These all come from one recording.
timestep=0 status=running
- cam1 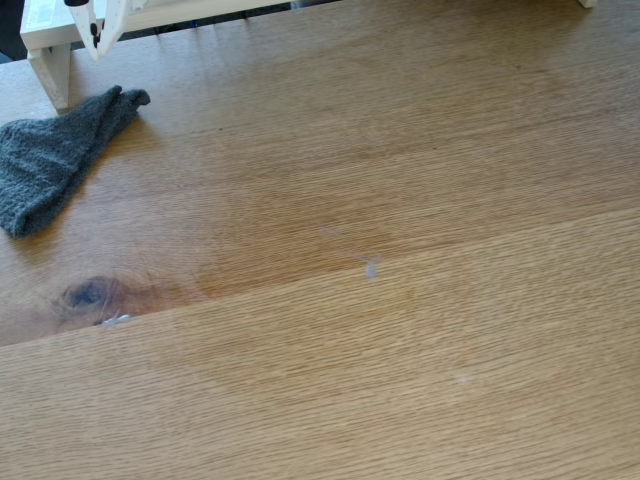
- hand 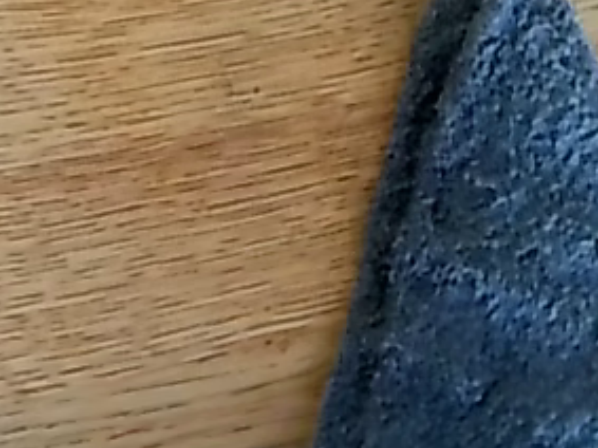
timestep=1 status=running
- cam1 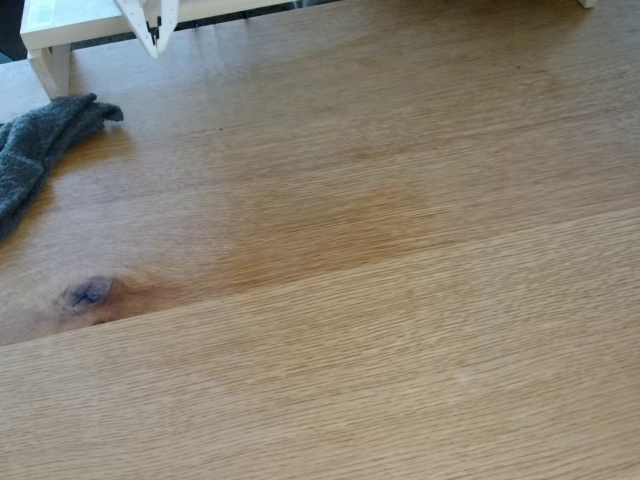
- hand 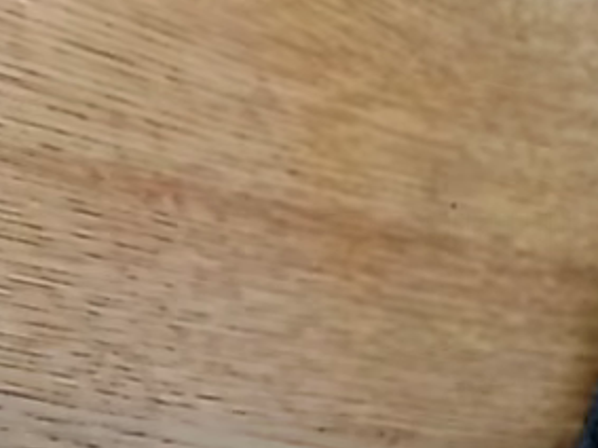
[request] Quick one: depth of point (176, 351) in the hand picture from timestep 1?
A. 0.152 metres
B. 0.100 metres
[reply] B
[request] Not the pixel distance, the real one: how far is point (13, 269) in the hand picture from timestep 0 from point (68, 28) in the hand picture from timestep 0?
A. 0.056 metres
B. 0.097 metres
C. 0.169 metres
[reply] A
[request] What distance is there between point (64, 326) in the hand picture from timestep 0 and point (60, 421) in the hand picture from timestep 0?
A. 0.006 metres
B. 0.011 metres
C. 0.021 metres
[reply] C
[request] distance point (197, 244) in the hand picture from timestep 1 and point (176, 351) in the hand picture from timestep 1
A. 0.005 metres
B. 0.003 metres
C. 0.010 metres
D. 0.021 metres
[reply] D
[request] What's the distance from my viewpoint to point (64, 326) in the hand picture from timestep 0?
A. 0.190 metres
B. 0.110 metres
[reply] B
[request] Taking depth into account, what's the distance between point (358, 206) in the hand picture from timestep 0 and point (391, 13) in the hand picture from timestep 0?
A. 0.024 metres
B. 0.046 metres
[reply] B
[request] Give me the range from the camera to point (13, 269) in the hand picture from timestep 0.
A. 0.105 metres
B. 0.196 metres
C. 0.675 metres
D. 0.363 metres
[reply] A
